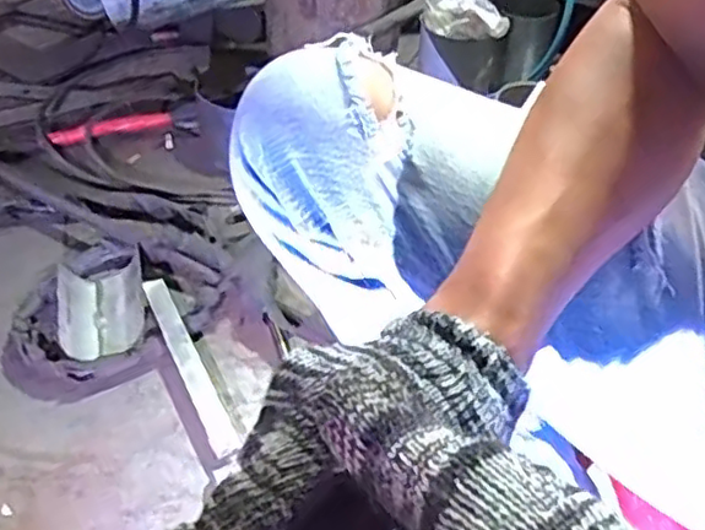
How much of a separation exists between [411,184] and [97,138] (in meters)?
0.849

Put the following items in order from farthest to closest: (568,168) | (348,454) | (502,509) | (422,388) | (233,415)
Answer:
(233,415) > (568,168) > (422,388) > (348,454) > (502,509)

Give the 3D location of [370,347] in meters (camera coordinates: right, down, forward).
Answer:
(0.008, 0.035, 0.323)

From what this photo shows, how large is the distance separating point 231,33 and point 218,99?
1.418ft

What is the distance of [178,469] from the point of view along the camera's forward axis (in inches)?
30.30

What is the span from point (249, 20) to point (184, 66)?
210mm

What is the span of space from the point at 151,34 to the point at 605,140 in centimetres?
118.5

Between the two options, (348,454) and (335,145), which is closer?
(348,454)

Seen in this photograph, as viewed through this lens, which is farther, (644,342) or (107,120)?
(107,120)

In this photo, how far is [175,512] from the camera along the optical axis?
0.740 meters

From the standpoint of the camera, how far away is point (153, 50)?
1399mm

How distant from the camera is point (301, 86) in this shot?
455 millimetres

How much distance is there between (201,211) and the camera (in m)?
1.039

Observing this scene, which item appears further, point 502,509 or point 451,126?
point 451,126

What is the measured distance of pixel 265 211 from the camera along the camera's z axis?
48.3 cm

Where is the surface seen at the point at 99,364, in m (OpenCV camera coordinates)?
(-0.275, 0.109, 0.837)

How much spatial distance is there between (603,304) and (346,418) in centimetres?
25.4

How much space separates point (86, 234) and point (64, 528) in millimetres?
421

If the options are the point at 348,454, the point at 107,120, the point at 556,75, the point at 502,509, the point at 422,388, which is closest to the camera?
the point at 502,509

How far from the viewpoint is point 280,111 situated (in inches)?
17.88

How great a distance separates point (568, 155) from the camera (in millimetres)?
394

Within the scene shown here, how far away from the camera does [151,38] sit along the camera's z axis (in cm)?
140.6

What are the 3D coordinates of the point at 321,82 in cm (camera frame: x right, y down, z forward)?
(-1.8, -10.9, 45.3)
